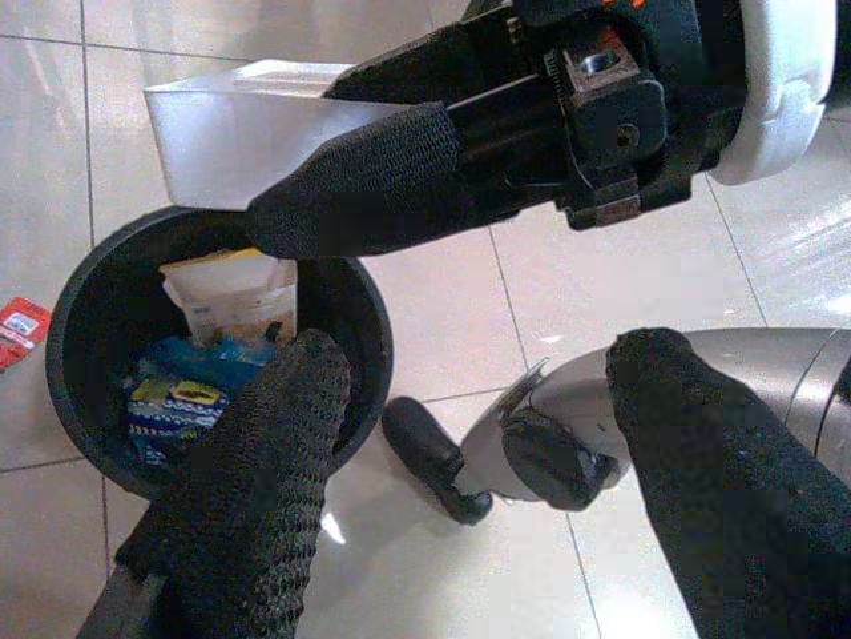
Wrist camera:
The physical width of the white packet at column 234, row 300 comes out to 11 cm.
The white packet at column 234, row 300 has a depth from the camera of 51 cm.
